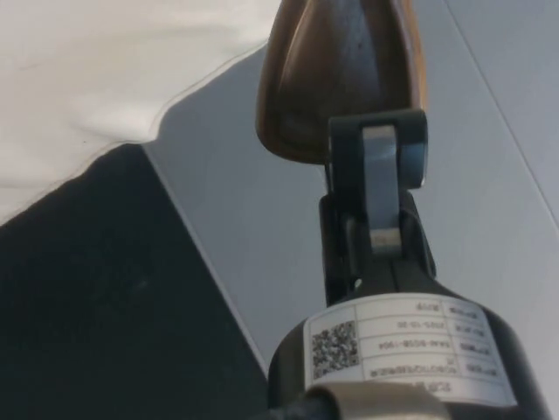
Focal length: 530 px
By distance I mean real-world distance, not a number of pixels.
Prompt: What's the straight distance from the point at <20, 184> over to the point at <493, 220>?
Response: About 76.8 centimeters.

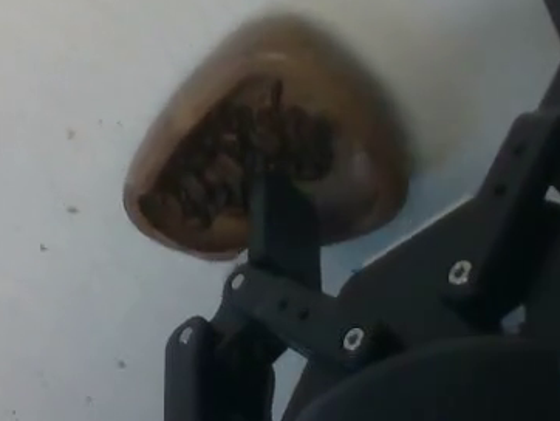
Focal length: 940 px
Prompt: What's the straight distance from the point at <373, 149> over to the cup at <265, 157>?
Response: About 3.5 centimeters.

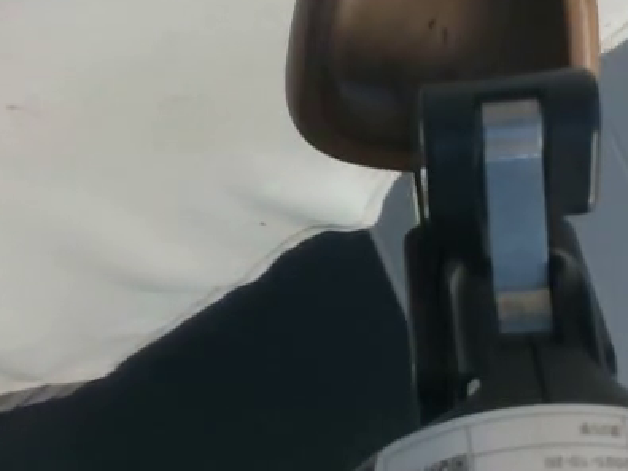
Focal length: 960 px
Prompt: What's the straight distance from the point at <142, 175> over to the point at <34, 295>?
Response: About 18.2 centimeters.

